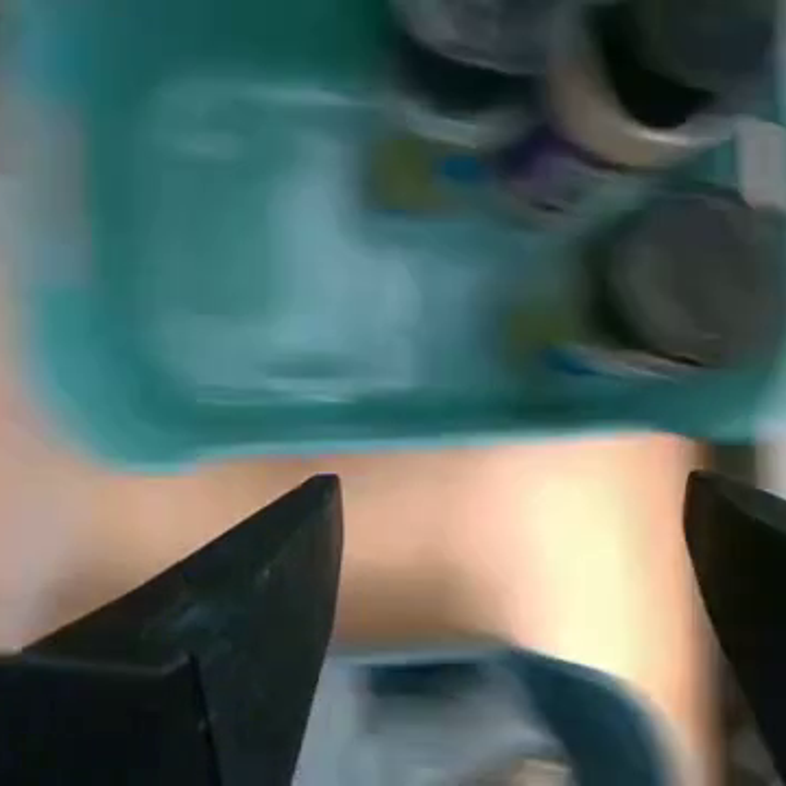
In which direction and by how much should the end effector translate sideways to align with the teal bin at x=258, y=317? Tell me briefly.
2.9 inches to the left, more or less.
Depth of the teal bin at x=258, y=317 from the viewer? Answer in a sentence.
Its depth is about 9.7 inches.
